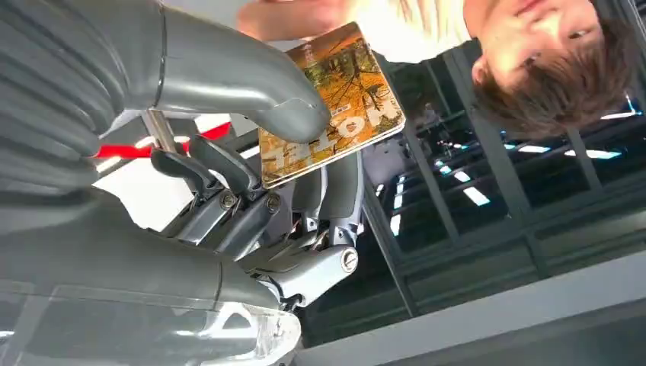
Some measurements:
How far away does pixel <371, 180> sit from the point where this was shot?
=> 9.7 feet
